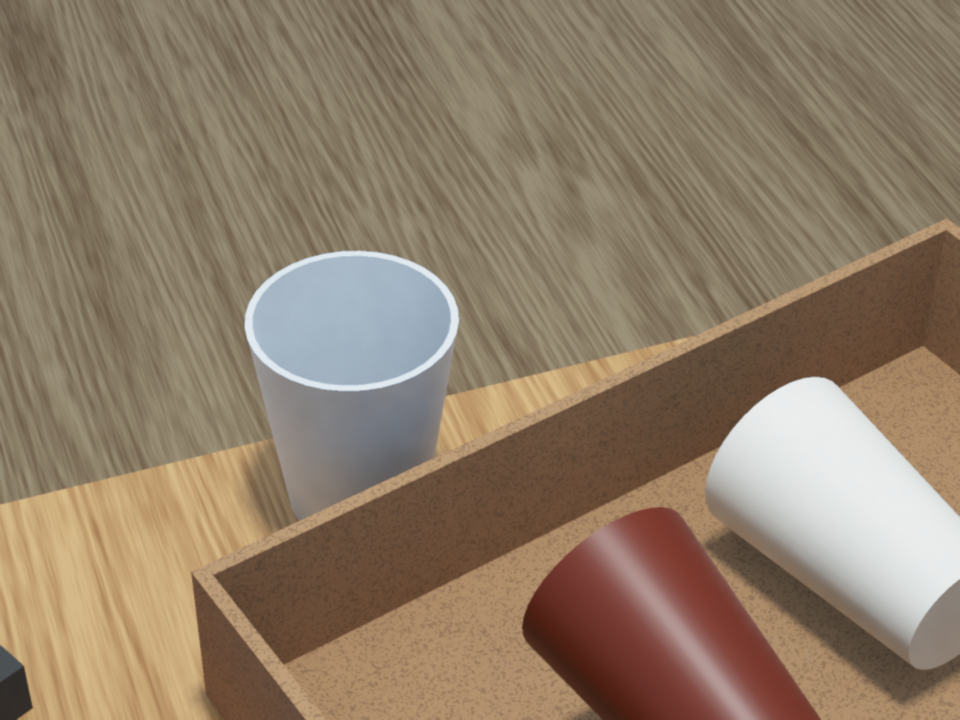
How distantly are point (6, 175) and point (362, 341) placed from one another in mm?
1555

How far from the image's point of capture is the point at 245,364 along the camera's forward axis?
85.28 inches

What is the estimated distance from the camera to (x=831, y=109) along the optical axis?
2514 millimetres

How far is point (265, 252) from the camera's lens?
2.302 metres

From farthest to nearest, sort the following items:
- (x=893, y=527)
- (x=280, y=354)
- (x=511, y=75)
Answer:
(x=511, y=75) → (x=280, y=354) → (x=893, y=527)

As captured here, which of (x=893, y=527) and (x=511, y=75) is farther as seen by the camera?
(x=511, y=75)

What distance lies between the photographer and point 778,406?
882mm

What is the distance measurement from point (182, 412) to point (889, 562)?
1.356 m

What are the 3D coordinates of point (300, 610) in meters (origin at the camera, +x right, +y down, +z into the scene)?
(-0.073, 0.102, 0.859)

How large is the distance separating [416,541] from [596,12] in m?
1.871

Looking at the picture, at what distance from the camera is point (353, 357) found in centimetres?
94.3

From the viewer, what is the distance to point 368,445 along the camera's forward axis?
0.877m

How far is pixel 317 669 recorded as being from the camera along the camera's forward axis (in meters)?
0.872

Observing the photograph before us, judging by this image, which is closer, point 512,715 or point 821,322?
point 512,715

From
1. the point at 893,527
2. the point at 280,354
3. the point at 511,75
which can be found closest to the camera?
the point at 893,527

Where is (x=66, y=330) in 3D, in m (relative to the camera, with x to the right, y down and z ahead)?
(-0.433, -0.031, 2.203)

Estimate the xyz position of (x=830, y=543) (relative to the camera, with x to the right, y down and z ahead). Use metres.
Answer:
(0.142, 0.074, 0.853)

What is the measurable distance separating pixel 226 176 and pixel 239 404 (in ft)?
1.257

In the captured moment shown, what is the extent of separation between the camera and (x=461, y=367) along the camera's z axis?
216.6cm

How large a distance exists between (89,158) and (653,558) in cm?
176.7

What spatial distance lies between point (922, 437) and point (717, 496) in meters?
0.136

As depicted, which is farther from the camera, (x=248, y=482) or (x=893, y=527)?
(x=248, y=482)

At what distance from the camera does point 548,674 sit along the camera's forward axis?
871mm
